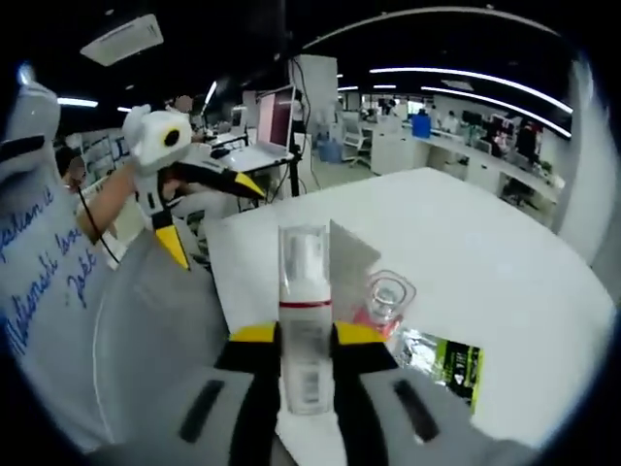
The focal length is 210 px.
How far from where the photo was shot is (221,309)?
1.066ft

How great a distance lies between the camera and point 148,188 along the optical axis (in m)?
0.175

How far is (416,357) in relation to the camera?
21.6cm

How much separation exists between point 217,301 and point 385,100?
17.805 ft

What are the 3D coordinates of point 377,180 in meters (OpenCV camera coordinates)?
(0.286, -0.215, 0.792)

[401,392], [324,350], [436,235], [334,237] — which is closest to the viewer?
[401,392]

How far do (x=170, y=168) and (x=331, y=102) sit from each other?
14.285ft

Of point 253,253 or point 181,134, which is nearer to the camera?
point 181,134

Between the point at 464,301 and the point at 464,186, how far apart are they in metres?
0.747

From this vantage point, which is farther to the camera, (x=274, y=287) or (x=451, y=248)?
(x=451, y=248)

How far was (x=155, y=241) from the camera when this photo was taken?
273mm

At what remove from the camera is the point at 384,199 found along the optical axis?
2.091 ft

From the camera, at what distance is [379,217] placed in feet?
1.770

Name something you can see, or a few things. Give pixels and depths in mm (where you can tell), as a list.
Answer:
- tube (306, 340): 95 mm
- clear cap (388, 294)
- pump bottle (305, 311): 97 mm
- green-black sachet (448, 361): 195 mm

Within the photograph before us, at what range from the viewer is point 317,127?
392.1 centimetres

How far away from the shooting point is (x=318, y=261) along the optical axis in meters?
0.103

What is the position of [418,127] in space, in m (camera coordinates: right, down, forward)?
(1.495, -1.421, 2.219)

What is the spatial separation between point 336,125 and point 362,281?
378.7 centimetres
